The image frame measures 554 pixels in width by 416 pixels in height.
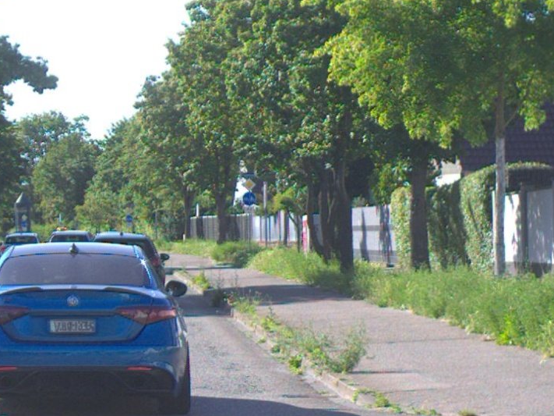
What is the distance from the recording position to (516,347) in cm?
3093

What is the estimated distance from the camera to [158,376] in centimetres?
1994

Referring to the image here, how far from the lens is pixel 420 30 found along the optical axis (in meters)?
38.6

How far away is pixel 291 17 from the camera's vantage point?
177 feet

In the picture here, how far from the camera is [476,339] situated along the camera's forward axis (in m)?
32.8

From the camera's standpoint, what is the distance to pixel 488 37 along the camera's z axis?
38.4 metres
